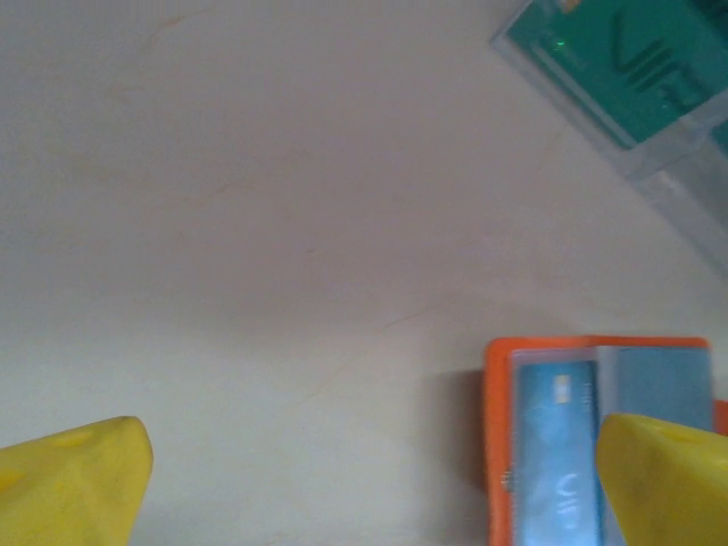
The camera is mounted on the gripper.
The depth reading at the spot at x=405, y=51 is 202 mm.
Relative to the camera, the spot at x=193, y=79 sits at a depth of 180 mm.
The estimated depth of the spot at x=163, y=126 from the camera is 175 mm.
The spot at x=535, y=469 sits 171 mm from the camera.
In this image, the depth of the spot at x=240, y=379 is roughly 173 mm.
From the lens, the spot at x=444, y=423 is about 191 mm away.
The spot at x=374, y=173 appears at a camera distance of 194 mm.
